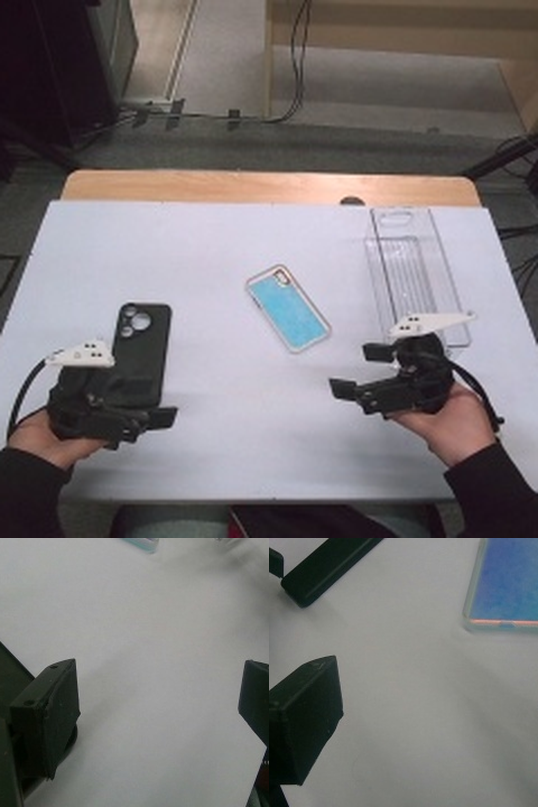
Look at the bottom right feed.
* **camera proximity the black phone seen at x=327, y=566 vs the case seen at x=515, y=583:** case
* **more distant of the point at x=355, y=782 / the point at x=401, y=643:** point at x=401, y=643
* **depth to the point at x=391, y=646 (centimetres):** 22.4
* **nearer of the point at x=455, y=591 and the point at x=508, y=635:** point at x=508, y=635
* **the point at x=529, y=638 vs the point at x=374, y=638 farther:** point at x=374, y=638
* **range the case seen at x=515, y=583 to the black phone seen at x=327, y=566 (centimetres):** 22.6
